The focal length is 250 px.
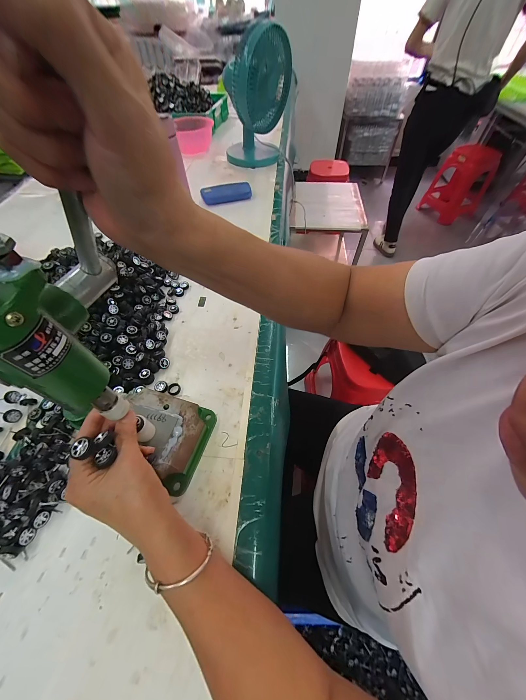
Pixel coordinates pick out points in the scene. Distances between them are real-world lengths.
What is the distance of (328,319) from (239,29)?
275.5cm

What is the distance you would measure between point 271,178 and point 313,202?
0.53 metres

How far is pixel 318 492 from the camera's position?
18.26 inches

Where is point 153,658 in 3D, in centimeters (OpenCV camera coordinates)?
(-10.7, 30.3, 24.4)

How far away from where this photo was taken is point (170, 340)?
0.46 metres

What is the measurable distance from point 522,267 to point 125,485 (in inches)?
14.12

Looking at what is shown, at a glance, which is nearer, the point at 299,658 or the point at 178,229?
the point at 178,229

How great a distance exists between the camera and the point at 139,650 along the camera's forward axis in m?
0.25

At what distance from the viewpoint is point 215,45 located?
184.8cm

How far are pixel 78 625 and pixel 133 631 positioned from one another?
0.191 ft

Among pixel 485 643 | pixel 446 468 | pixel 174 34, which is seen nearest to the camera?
pixel 485 643

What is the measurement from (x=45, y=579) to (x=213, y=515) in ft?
0.62

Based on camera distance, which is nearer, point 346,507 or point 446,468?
point 446,468

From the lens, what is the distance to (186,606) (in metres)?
0.21

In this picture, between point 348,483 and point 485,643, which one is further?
point 348,483

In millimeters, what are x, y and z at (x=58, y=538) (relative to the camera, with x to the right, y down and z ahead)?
(-244, 225, 297)

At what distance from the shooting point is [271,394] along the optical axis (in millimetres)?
400

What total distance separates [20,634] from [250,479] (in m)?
0.27

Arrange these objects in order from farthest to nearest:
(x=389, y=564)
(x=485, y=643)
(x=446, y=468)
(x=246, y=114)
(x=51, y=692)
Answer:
(x=246, y=114)
(x=51, y=692)
(x=389, y=564)
(x=446, y=468)
(x=485, y=643)

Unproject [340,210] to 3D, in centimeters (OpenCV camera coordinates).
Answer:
(40.3, -72.7, 130.0)

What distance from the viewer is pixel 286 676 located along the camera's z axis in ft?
0.65

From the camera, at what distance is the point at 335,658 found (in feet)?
1.99

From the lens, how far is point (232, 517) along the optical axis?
0.30m
